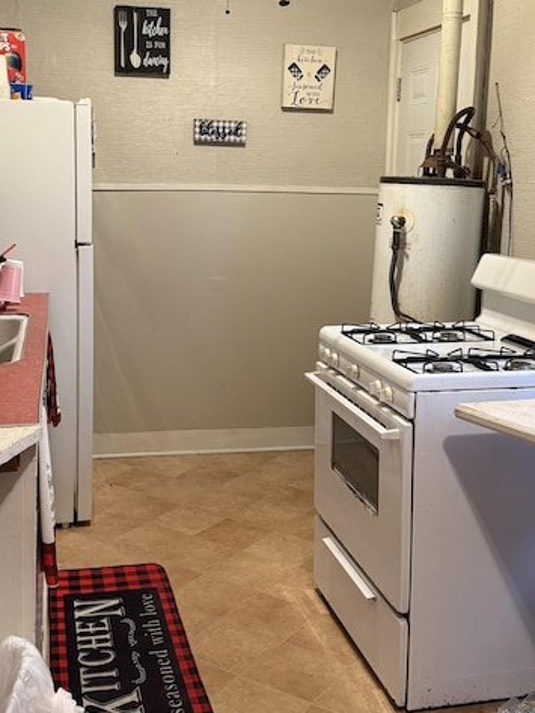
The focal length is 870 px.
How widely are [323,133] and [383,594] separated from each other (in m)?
2.43

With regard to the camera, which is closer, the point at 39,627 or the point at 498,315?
the point at 39,627

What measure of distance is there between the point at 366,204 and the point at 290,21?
36.7 inches

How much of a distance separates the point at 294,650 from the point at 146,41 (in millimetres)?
2630

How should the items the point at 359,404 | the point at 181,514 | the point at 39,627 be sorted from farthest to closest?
the point at 181,514 > the point at 359,404 > the point at 39,627

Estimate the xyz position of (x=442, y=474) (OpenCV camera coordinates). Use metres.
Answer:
(0.42, 0.28, 2.16)

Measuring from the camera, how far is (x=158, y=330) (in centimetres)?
407

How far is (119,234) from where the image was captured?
12.9ft

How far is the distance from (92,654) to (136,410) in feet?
5.63

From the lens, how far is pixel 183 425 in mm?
4182

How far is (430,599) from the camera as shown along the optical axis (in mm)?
2201

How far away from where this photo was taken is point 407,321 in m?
3.02

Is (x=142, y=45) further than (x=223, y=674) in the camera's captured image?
Yes

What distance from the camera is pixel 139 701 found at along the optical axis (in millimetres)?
2298

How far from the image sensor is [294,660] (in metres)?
2.51

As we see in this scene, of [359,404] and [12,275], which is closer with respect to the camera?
[359,404]

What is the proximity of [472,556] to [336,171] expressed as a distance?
2.35 m

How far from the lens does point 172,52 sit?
151 inches

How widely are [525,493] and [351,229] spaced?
7.18 feet

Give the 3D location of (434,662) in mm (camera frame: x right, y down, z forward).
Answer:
(412, 751, 2244)

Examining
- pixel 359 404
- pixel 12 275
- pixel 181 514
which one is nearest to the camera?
pixel 359 404

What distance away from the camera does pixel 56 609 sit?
2.72 metres

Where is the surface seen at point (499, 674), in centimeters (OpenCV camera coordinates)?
(58, 80, 230)
